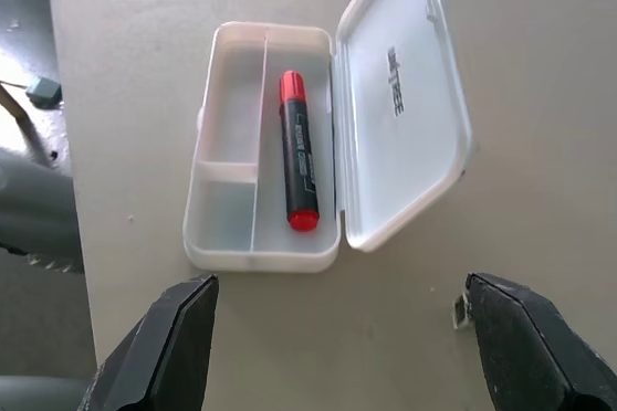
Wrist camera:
> Looking at the picture, what's the actual width of the red-and-black marker (centimeters)?
1.7
> Estimate the distance between the camera and the red-and-black marker. [centimeters]
26.9
